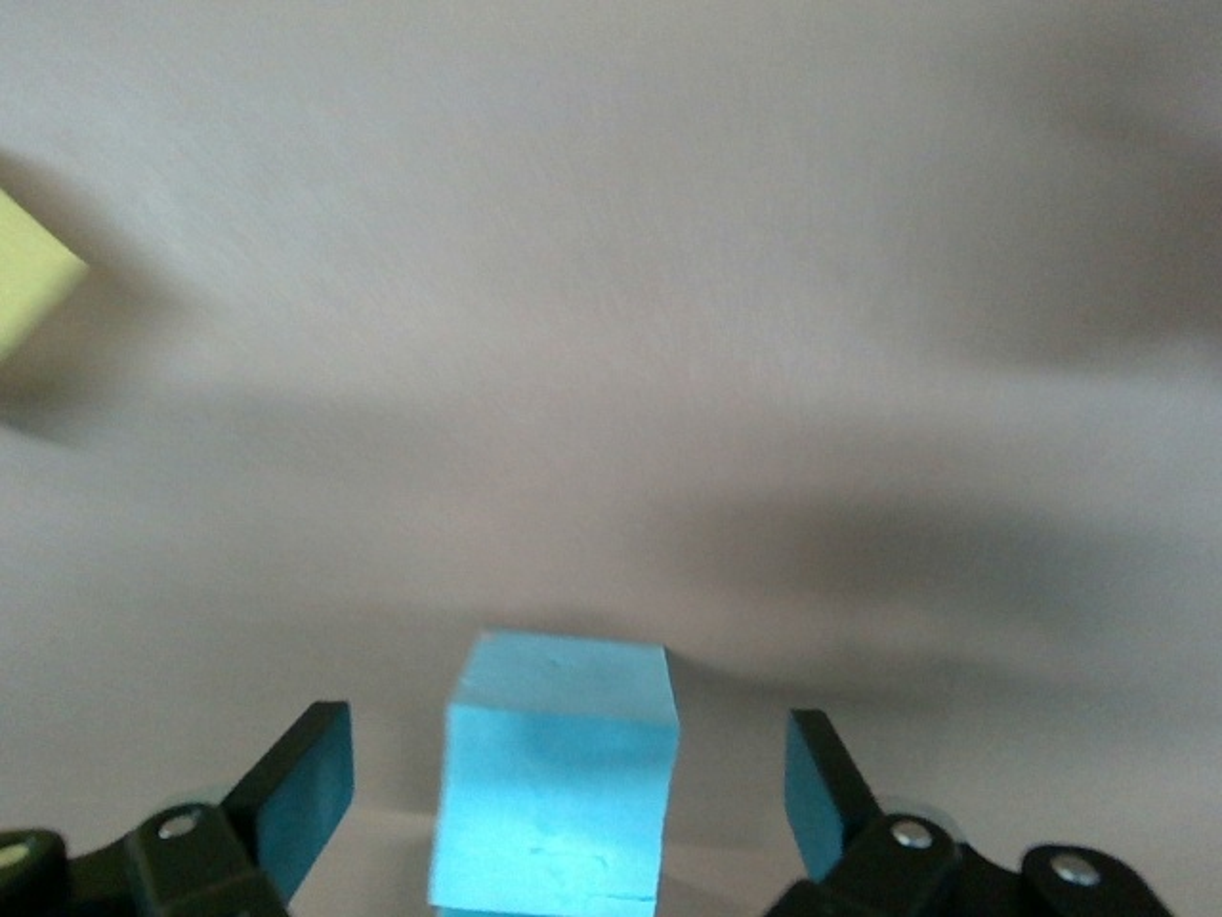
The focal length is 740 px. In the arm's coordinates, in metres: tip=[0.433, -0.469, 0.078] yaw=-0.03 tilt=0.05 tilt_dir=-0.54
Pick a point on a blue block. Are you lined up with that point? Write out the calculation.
Blue block: pixel (562, 725)
Spot straight below the gripper: (575, 625)
Error right in the picture: about -0.004 m
Error up in the picture: about -0.007 m
Picture right, in the arm's axes = (cos(yaw), sin(yaw)) = (cos(-0.03), sin(-0.03)) = (1.000, -0.030)
Picture up, in the arm's axes = (-sin(yaw), cos(yaw)) = (0.030, 1.000)
Move = error right * picture right + error up * picture up = -0.004 * (1.000, -0.030) + (-0.007) * (0.030, 1.000) = (-0.004, -0.007) m
Goal = tip + move = (0.433, -0.469) + (-0.004, -0.007) = (0.429, -0.476) m
Length of the move = sqrt((-0.004)^2 + (-0.007)^2) = 0.008 m
Lined up (within 0.02 m)? 0.008 < 0.02, so yes
